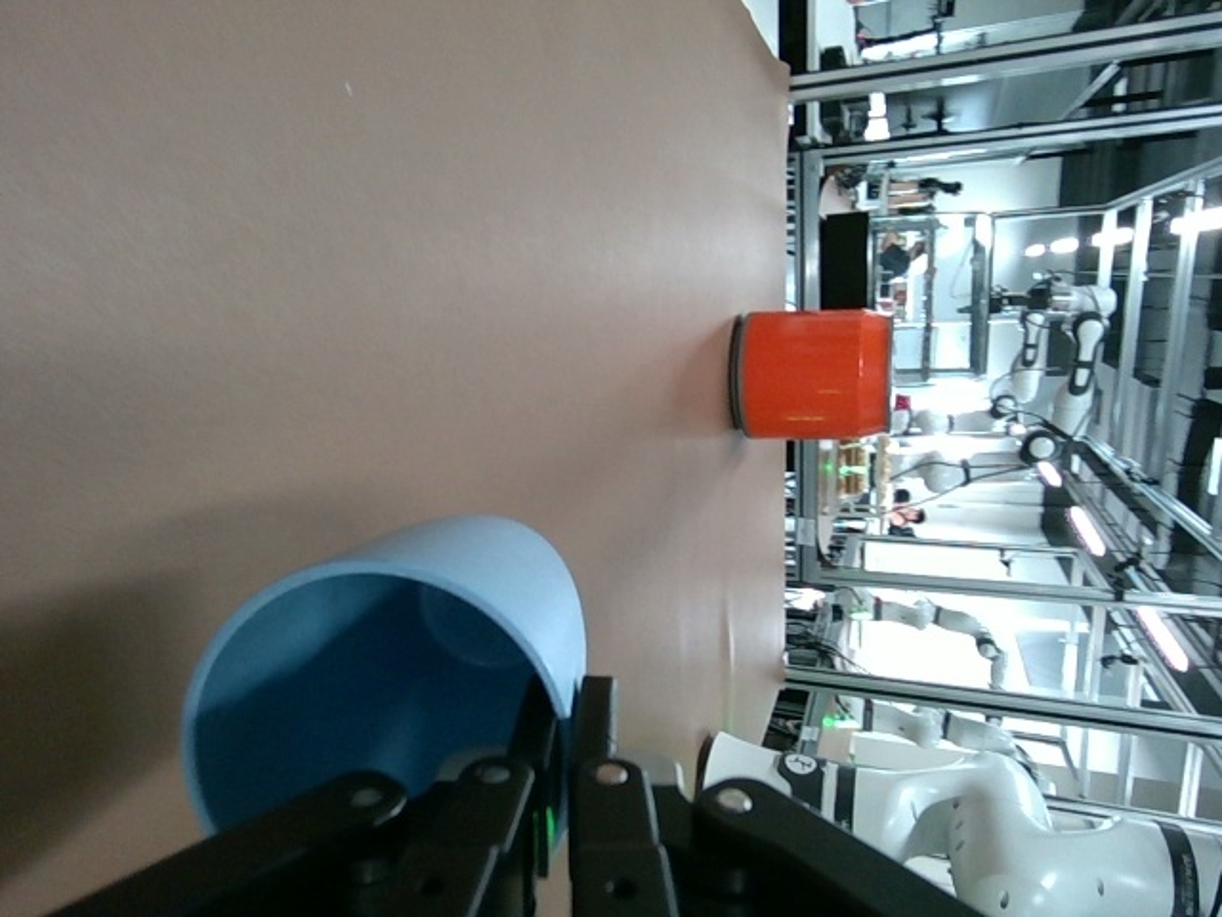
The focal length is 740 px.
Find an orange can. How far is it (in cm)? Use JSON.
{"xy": [808, 371], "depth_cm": 97.4}
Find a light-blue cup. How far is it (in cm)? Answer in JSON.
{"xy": [392, 658], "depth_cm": 21.5}
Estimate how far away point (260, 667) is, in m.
0.16
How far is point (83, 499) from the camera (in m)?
0.21
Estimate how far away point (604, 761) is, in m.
0.12
